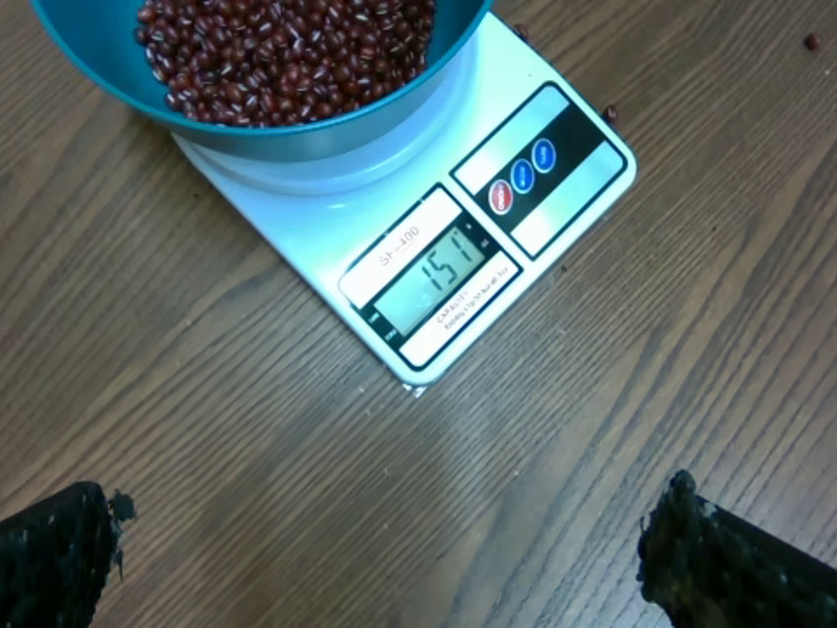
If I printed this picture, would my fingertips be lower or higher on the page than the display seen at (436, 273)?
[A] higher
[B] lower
[B]
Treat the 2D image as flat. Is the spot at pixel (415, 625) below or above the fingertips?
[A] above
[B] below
[B]
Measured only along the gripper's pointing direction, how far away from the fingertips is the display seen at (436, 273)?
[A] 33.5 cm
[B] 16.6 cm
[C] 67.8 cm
[B]
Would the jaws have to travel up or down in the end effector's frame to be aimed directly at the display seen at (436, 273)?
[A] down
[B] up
[A]
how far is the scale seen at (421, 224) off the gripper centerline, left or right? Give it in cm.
Right by 1.4 cm.
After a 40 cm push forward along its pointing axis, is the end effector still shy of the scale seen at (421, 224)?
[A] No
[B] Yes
[A]
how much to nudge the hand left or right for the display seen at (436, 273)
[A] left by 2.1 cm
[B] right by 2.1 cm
[B]
